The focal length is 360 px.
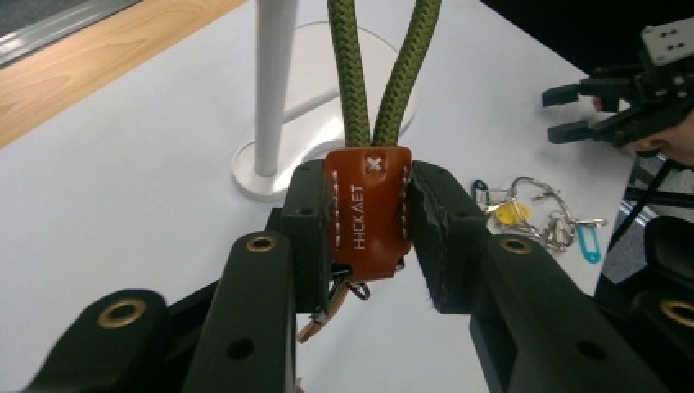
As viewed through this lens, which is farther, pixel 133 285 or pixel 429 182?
pixel 133 285

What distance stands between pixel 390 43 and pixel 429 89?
0.079 meters

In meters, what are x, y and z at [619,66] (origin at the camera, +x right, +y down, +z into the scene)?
(0.323, -0.155, 0.417)

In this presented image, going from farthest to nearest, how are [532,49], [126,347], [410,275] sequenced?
[532,49] → [410,275] → [126,347]

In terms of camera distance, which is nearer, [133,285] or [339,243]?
[339,243]

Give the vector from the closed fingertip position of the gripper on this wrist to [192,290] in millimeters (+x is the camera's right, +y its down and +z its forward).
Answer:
(-126, 78, 169)

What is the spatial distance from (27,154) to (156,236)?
0.126m

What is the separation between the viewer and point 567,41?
0.580m

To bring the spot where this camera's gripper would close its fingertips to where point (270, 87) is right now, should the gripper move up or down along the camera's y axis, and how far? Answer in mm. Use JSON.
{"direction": "up", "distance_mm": 63}

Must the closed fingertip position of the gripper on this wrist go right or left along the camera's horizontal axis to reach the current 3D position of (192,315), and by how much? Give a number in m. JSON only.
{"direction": "left", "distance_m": 0.035}

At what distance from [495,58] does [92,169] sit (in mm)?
493

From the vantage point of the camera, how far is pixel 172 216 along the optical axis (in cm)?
29.6

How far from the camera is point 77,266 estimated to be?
26.4cm

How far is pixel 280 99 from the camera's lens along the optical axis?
23.3 centimetres

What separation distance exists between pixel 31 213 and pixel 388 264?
303mm

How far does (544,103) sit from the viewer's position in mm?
455

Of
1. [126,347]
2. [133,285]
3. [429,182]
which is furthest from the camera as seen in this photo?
[133,285]

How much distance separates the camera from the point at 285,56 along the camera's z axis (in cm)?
19.9

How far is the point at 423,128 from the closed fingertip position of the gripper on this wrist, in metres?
0.315

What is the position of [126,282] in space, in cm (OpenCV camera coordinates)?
(-16.7, 6.5, 26.8)

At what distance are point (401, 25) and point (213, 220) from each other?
1.154 feet

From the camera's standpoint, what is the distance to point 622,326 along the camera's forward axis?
0.067 metres

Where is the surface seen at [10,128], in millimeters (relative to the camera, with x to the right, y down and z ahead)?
(-297, -60, 311)

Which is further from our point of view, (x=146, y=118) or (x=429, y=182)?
(x=146, y=118)

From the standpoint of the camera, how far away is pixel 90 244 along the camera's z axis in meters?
0.273

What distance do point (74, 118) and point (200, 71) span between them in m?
0.120

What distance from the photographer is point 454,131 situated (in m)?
0.414
